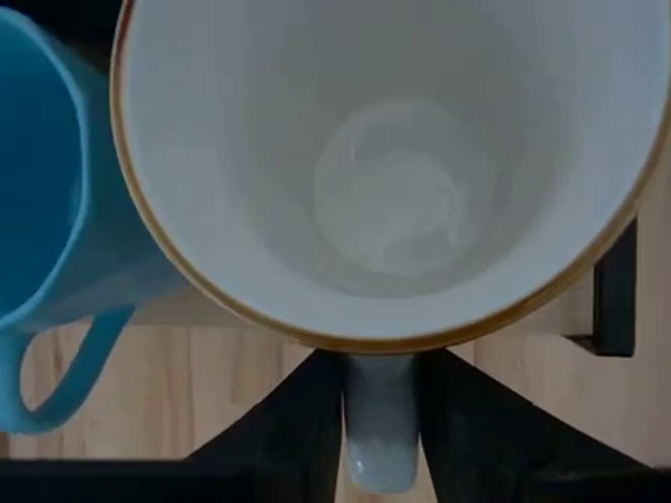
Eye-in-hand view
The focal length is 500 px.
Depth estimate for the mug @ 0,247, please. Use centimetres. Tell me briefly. Looks like 17.1 cm.
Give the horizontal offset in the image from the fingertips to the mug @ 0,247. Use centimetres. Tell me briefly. Just about 12.8 cm left.
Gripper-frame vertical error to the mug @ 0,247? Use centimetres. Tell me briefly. The mug @ 0,247 is 0.8 cm up.
